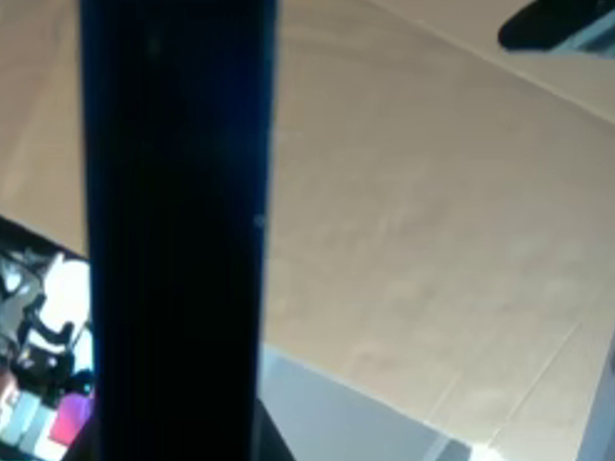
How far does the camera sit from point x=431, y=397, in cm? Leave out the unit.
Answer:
100.7
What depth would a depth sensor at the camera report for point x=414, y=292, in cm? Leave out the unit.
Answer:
95.9
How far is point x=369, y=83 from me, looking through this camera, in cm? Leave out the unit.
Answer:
87.5
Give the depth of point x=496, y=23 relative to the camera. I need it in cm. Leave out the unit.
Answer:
85.0
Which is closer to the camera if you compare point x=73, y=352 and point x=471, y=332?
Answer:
point x=471, y=332
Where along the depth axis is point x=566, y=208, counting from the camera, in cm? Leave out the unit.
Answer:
92.4
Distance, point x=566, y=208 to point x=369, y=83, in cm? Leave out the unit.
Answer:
25.3
